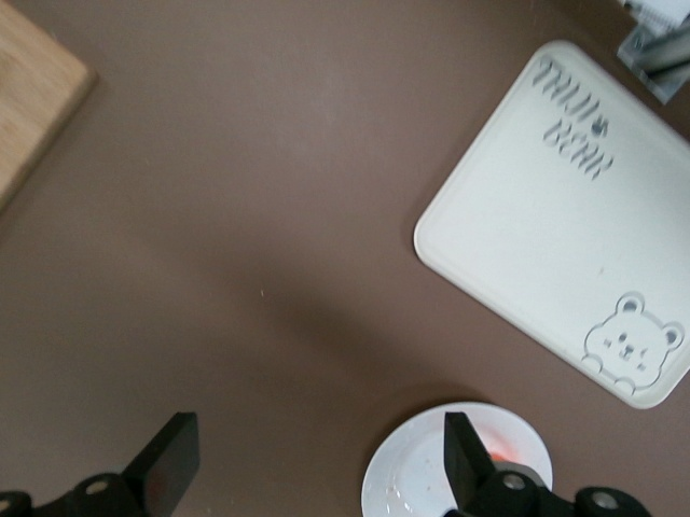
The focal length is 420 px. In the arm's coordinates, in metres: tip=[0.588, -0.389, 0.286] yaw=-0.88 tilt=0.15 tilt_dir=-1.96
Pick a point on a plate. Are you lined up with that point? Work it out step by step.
Plate: at (405, 484)
Going straight down, the gripper lands at: (318, 260)
Offset right in the picture ≈ 0.094 m
Offset up in the picture ≈ -0.275 m
Picture right, in the arm's axes = (cos(yaw), sin(yaw)) = (cos(-0.88), sin(-0.88)) = (0.637, -0.771)
Picture up, in the arm's axes = (-sin(yaw), cos(yaw)) = (0.771, 0.637)
Move = offset right · picture right + offset up · picture up = 0.094 · (0.637, -0.771) + (-0.275) · (0.771, 0.637) = (-0.152, -0.248) m
New position = tip + move = (0.588, -0.389) + (-0.152, -0.248) = (0.436, -0.637) m
Distance to move = √((-0.152)² + (-0.248)²) = 0.291 m
Lined up (within 0.02 m)? 0.291 ≥ 0.02, so no
